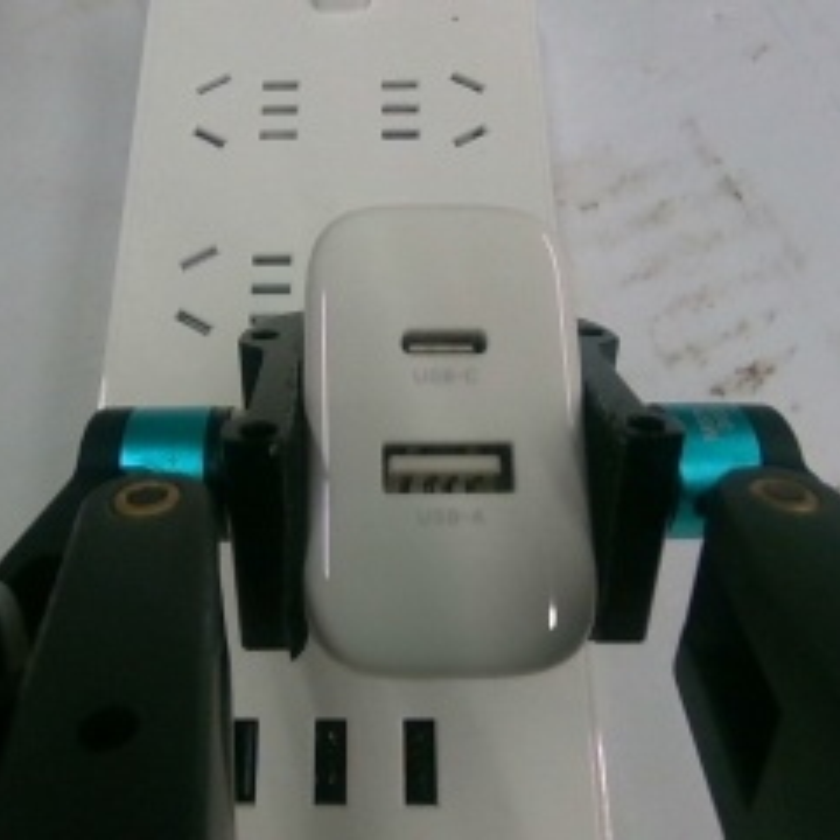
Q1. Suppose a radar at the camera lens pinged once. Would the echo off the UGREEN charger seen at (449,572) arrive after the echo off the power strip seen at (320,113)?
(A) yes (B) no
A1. B

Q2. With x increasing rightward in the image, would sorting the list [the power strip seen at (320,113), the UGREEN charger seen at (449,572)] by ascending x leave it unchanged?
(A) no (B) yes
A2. B

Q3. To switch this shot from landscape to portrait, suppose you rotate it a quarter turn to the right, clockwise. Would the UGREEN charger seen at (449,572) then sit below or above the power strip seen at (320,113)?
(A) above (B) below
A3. B

